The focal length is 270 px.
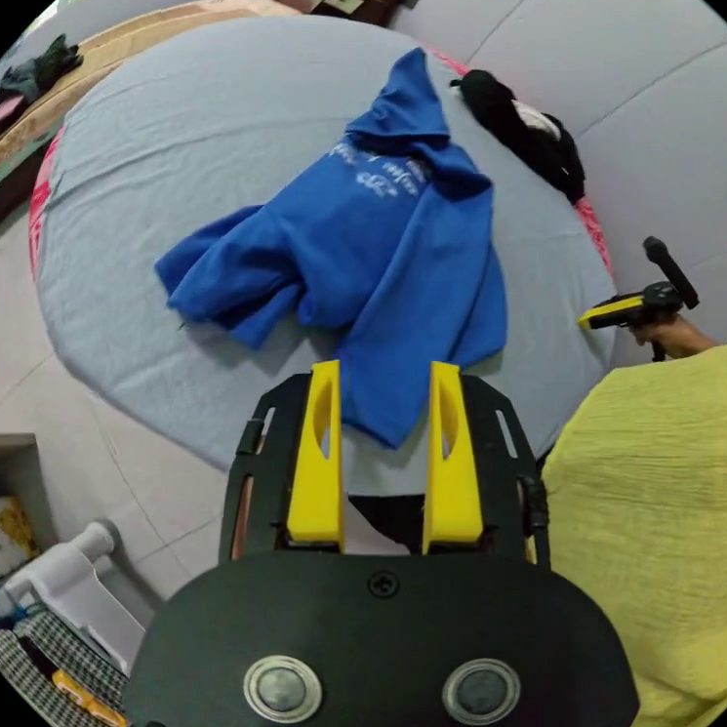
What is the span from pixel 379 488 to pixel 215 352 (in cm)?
18.2

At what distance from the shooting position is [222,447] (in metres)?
0.197

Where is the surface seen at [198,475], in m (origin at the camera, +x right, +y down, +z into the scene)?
(-0.601, 0.396, 0.843)

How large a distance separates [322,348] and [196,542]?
1.052 m

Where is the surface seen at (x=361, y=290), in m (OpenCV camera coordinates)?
(-0.002, -0.061, 0.225)

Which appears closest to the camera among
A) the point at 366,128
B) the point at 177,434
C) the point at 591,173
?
the point at 177,434

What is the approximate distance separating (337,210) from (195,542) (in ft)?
3.768

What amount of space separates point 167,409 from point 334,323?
15.4 centimetres

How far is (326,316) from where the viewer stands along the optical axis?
8.37 inches

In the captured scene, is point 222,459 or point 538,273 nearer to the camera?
point 222,459

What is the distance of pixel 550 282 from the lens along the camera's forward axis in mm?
388

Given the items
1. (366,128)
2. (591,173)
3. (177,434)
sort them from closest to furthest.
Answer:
(177,434)
(366,128)
(591,173)

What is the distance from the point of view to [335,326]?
0.225 m

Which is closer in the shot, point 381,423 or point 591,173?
point 381,423

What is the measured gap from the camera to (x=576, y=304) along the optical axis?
0.408 metres

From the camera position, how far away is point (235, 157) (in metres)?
0.248

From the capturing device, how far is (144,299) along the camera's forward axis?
19.5 cm

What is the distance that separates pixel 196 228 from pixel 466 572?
0.309 m

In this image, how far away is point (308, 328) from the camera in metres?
0.238

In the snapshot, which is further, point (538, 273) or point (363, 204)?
point (538, 273)

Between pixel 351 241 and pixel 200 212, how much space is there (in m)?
0.160

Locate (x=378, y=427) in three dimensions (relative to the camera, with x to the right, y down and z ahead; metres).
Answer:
(0.012, 0.053, 0.224)

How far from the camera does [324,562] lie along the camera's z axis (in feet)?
0.159
